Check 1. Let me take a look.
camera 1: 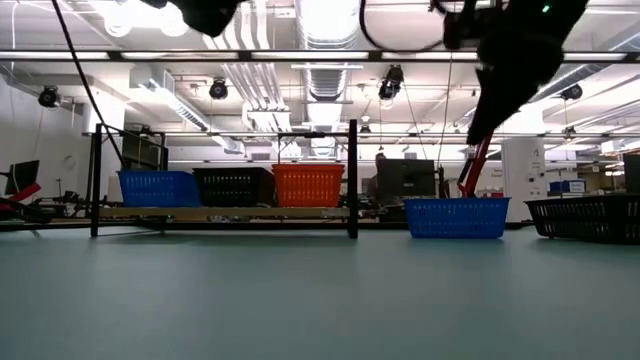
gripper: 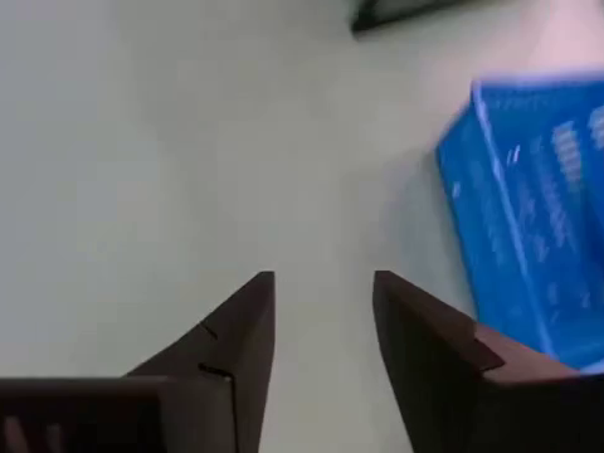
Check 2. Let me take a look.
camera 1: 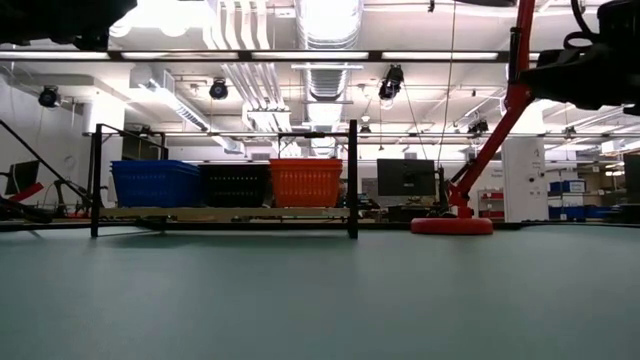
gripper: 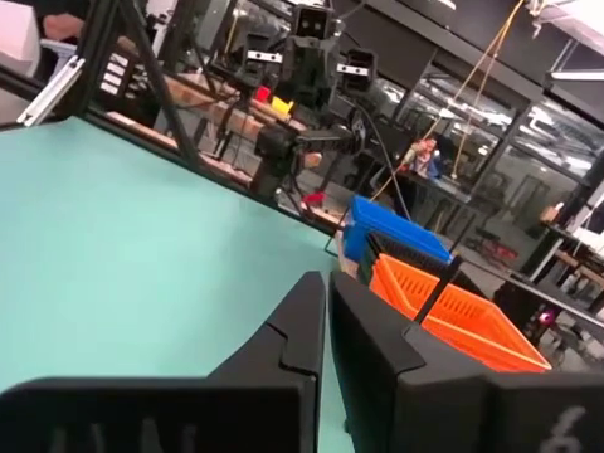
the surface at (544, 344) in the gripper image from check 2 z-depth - 348.7 cm.
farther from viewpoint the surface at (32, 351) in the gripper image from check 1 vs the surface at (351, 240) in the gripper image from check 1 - The surface at (351, 240) in the gripper image from check 1.
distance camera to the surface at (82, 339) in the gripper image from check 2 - 29.6 cm.
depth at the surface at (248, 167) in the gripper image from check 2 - 80.5 cm.
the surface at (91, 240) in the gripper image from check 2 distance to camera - 40.9 cm.
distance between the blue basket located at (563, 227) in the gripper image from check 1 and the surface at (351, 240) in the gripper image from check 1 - 14.4 cm.
